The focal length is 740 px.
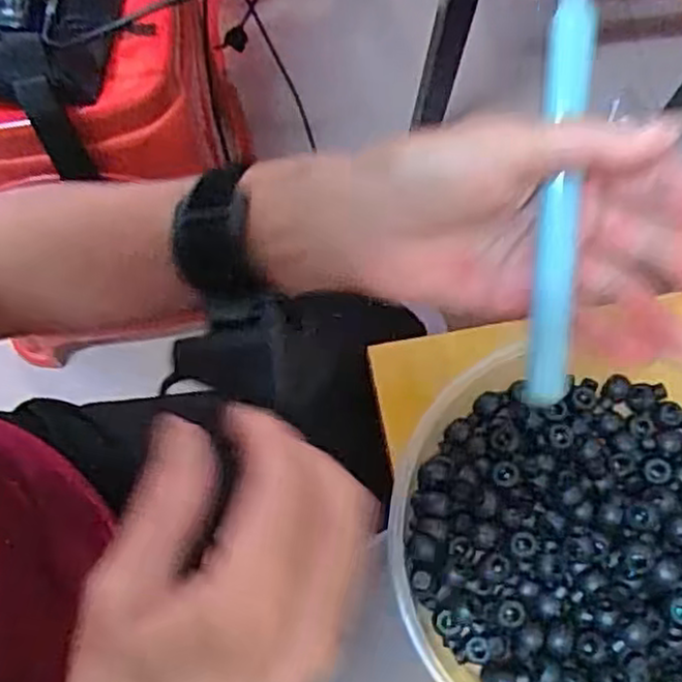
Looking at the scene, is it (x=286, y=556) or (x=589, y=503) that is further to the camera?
(x=589, y=503)

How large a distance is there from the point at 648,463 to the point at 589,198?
20.4cm

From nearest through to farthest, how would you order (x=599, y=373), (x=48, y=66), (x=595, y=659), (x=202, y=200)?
(x=202, y=200)
(x=595, y=659)
(x=599, y=373)
(x=48, y=66)

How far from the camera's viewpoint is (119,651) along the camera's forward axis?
203 mm

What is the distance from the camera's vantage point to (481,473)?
40.6cm

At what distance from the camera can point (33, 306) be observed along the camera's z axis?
1.133 feet

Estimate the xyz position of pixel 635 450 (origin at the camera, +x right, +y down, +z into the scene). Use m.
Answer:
(0.166, 0.063, 0.416)

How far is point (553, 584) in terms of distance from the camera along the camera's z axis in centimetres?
39.5

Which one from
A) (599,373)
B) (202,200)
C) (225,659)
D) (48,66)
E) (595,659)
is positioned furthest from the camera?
(48,66)

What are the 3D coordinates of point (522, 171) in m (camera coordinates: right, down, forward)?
(0.060, -0.055, 0.255)

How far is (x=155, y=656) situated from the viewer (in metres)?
0.199

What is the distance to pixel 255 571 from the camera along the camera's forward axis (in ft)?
0.678

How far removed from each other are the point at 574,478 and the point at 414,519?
92mm

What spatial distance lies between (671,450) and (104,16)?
496 mm

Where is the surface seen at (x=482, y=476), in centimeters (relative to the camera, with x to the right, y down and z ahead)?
(7.8, 7.5, 40.4)

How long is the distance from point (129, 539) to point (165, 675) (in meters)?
0.040

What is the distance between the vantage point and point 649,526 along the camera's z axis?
0.396 metres

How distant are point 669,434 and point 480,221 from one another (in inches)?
8.94

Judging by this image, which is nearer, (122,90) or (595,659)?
(595,659)

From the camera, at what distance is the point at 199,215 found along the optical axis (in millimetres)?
301

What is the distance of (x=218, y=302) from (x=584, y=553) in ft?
0.790

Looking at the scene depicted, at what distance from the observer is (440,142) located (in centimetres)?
25.1

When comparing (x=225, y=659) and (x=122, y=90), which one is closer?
(x=225, y=659)
